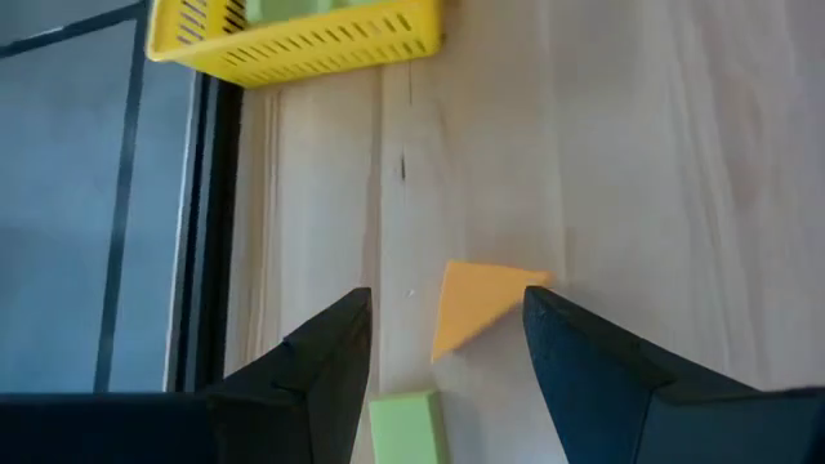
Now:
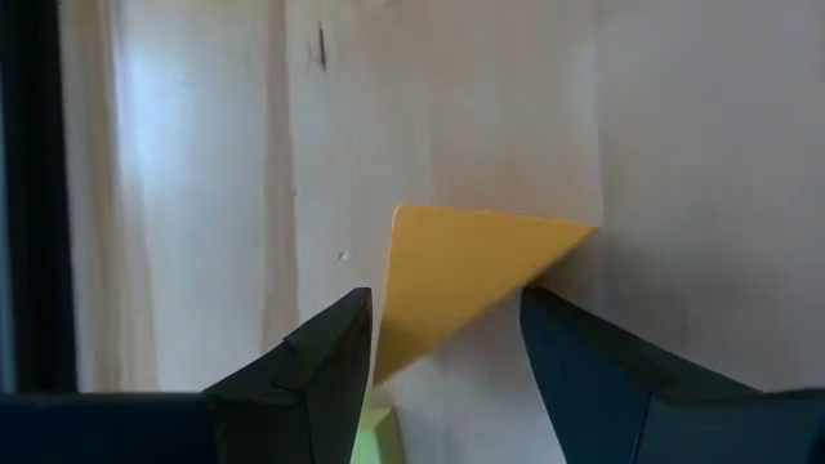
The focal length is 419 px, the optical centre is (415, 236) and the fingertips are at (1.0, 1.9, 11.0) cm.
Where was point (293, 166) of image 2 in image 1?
[381, 240]
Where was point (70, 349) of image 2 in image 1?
[221, 355]
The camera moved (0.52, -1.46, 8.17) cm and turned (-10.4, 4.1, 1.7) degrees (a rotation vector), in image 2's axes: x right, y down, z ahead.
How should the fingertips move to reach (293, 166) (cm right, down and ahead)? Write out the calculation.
Same point in image 1: (381, 240)
Lens distortion: small
With the camera's turn undone = (381, 240) rotated by (10.4, -4.1, -1.7) degrees = (349, 164)
Shift in x = 349 - 293 = 56 px
Pixels from centre = 349 - 415 = -66 px
Depth = (focal length * move right - pixels from centre * move ahead) / shift = (419 * 0.52 - (-66) * 8.17) / 56 = (217.88 - (-539.22)) / 56 = 757.1 / 56 = 13.5 cm
Right of the camera = (x - centre x) * depth / focal length = (293 - 415) * 13.5 / 419 = -3.9 cm
Down from the camera = (y - centre y) * depth / focal length = (166 - 236) * 13.5 / 419 = -2.3 cm
Offset = (right, down, depth) - fingertips = (-3.9, -2.3, 13.5) - (1.0, 1.9, 11.0) = (-4.9, -4.2, 2.5) cm
Is that point where the fingertips would close? no
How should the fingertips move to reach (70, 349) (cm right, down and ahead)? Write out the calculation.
Same point in image 1: (221, 355)
Lens distortion: small
With the camera's turn undone = (221, 355) rotated by (10.4, -4.1, -1.7) degrees = (194, 285)
Shift in x = 194 - 70 = 124 px
Pixels from centre = 194 - 415 = -221 px
Depth = (focal length * move right - pixels from centre * move ahead) / shift = (419 * 0.52 - (-221) * 8.17) / 124 = (217.88 - (-1805.57)) / 124 = 2023.45 / 124 = 16.3 cm
Right of the camera ~ -13.6 cm
Down from the camera ~ 4.5 cm
Offset = (right, down, depth) - fingertips = (-13.6, 4.5, 16.3) - (1.0, 1.9, 11.0) = (-14.6, 2.6, 5.3) cm
Is that point where the fingertips would close? no
